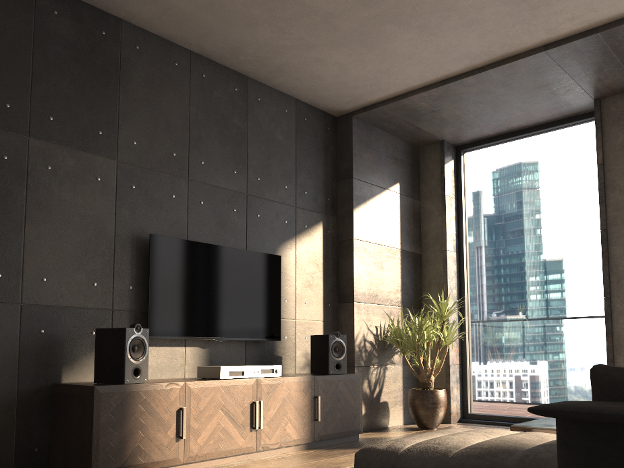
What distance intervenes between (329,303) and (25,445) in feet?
9.54

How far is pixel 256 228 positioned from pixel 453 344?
8.41 feet

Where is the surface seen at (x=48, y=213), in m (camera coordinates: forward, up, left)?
(3.73, 0.12, 1.62)

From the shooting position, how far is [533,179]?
6076 mm

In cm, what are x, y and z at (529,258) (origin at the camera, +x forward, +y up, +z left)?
(597, -25, -219)

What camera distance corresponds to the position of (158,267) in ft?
13.6

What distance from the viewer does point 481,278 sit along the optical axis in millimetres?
6286

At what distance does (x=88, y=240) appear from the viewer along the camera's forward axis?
12.8 feet

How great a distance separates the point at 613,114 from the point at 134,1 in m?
4.09

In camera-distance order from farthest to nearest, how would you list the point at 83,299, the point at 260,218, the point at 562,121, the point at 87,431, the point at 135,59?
the point at 562,121, the point at 260,218, the point at 135,59, the point at 83,299, the point at 87,431

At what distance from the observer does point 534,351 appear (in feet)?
18.9

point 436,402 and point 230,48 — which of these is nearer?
point 230,48

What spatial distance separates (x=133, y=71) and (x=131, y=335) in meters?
1.95

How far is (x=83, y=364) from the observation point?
3.73 m

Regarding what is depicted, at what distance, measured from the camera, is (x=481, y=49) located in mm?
4749

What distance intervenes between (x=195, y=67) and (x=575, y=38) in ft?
9.35

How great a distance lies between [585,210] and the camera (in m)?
5.68

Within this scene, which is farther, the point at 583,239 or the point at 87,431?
the point at 583,239

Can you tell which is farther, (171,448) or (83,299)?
(83,299)

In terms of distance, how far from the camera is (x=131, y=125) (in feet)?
14.0

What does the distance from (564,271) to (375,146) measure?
7.29ft

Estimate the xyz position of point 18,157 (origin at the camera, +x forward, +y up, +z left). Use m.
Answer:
(3.65, 0.45, 1.75)

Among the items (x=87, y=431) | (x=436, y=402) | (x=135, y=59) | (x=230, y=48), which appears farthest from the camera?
(x=436, y=402)
